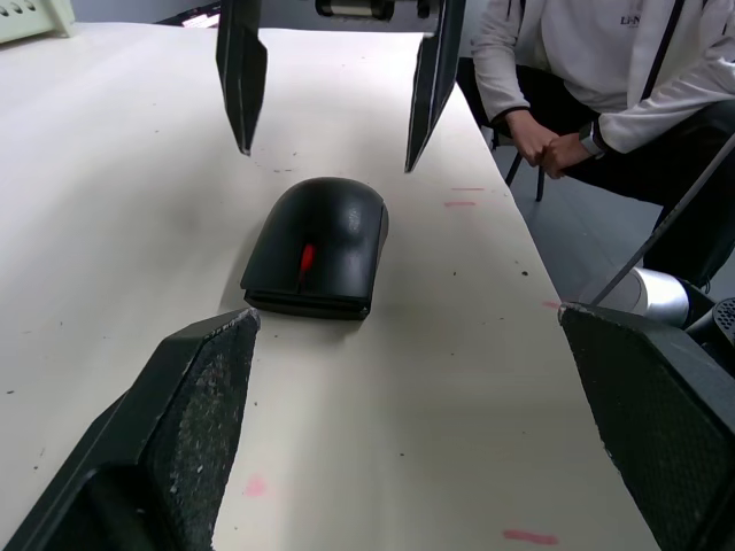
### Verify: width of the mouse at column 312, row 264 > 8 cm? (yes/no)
No.

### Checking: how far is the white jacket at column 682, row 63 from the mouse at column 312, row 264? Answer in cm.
97.1 cm.

